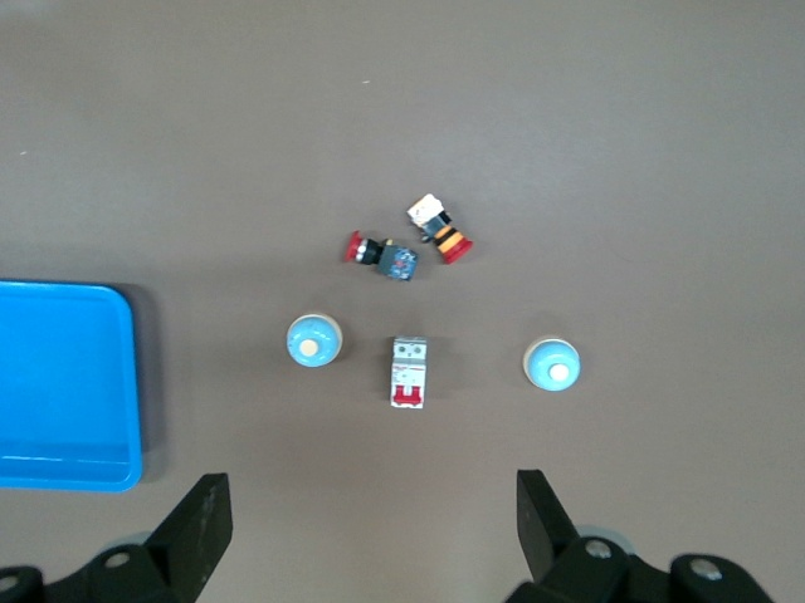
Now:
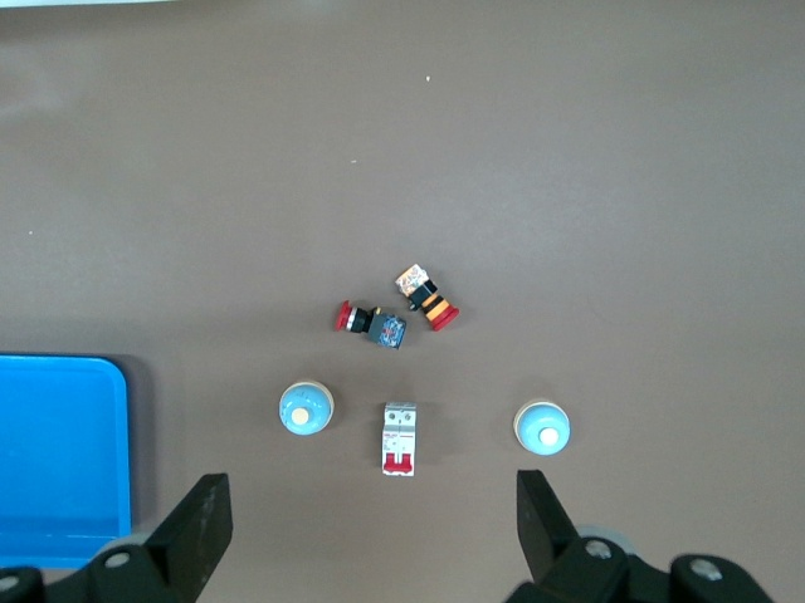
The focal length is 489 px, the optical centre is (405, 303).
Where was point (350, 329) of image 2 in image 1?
[360, 261]
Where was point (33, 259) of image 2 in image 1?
[28, 181]
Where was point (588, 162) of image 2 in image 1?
[615, 88]
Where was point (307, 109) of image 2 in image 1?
[317, 22]
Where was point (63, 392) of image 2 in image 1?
[67, 320]
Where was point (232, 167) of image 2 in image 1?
[236, 85]
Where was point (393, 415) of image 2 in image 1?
[402, 348]
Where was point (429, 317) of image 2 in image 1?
[442, 249]
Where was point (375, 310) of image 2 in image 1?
[386, 242]
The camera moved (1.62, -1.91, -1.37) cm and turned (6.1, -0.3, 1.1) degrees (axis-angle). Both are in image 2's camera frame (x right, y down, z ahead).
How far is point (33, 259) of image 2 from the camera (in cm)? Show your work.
Same point in image 1: (28, 181)
Lens distortion: small
Corrected for the turn = (28, 181) rotated by (-6.1, 0.3, -1.1) degrees = (38, 242)
Disparity in y = 242 - 259 = -17 px
Pixels from centre = 242 - 303 = -61 px
Depth = (focal length * move down - pixels from centre * move ahead) / disparity = (489 * (-1.91) - (-61) * (-1.37)) / (-17) = (-933.99 - 83.57) / (-17) = -1017.56 / (-17) = 59.9 cm
